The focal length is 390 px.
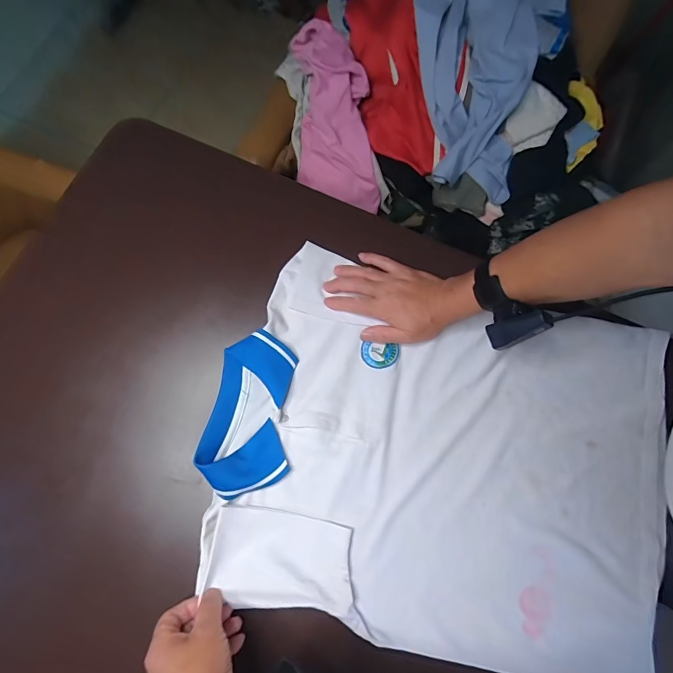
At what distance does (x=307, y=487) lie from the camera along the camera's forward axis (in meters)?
0.50

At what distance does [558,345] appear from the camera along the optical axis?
0.53m

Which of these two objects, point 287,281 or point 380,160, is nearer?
point 287,281

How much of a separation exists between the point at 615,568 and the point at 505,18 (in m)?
0.86

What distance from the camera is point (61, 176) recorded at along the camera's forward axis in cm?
80.9

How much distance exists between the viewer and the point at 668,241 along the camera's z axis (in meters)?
0.30

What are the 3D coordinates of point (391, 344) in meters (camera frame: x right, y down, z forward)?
(0.076, 0.012, 0.536)

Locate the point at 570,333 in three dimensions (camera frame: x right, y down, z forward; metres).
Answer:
(0.329, -0.003, 0.532)

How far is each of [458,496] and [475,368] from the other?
0.17m

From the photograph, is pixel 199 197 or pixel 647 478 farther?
pixel 199 197

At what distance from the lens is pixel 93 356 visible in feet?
1.90

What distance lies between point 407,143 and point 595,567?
2.498 ft

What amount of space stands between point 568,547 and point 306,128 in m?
0.83

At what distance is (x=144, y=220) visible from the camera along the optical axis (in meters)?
0.81

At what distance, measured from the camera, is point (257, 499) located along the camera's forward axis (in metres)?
0.50

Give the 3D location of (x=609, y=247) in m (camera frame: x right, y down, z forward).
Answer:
(0.247, -0.080, 0.342)

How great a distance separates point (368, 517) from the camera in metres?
0.49

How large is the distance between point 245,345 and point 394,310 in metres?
0.21

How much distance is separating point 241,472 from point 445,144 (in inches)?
26.50

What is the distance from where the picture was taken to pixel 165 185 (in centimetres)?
75.7

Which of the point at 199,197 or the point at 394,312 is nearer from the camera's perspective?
the point at 394,312
